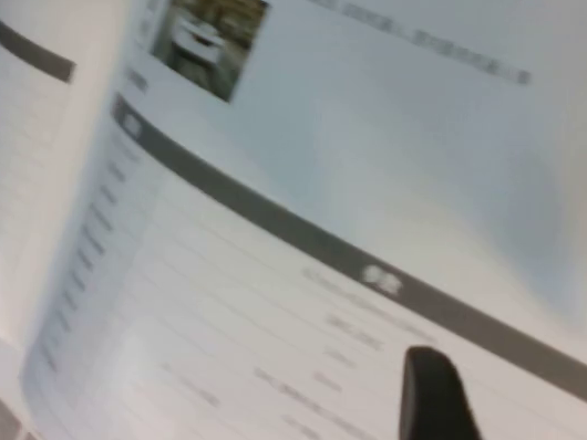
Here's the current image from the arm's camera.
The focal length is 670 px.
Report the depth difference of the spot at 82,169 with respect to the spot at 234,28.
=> 0.040 m
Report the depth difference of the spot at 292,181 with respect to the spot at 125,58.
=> -0.035 m
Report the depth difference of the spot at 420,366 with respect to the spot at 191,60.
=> -0.099 m
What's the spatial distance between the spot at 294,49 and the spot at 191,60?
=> 0.038 m
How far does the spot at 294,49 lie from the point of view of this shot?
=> 0.186 m
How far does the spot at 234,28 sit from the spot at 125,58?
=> 0.048 m
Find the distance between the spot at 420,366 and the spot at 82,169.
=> 0.167 m
